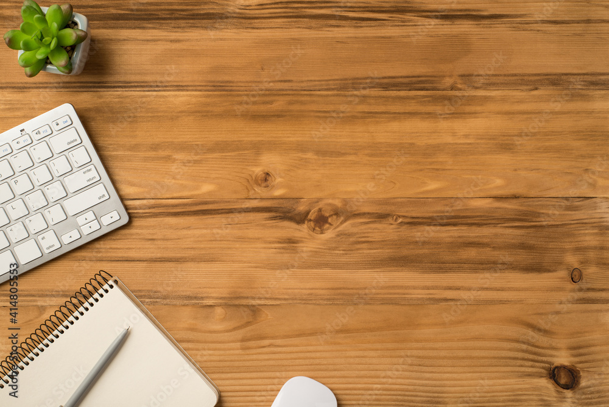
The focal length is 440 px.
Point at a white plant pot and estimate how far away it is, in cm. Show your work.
Position in the image: (78, 50)
Edges: (60, 74), (86, 18)
Apparent size = sqrt((86 - 60)^2 + (74 - 18)^2) = 62 px
True size ≈ 5.5 cm
Distance = focal length * true size / apparent size = 440 * 5.5 / 62 = 39.0 cm
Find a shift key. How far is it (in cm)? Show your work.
Position in the image: (86, 200)
Edges: (66, 209), (106, 191)
Apparent size = sqrt((106 - 66)^2 + (209 - 191)^2) = 44 px
True size ≈ 4.0 cm
Distance = focal length * true size / apparent size = 440 * 4.0 / 44 = 40.0 cm
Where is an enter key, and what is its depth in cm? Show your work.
Position in the image: (81, 178)
Edges: (66, 186), (97, 172)
Apparent size = sqrt((97 - 66)^2 + (186 - 172)^2) = 34 px
True size ≈ 3.1 cm
Distance = focal length * true size / apparent size = 440 * 3.1 / 34 = 40.1 cm
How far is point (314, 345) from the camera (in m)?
0.405
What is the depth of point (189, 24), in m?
0.417
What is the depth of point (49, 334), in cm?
40.2
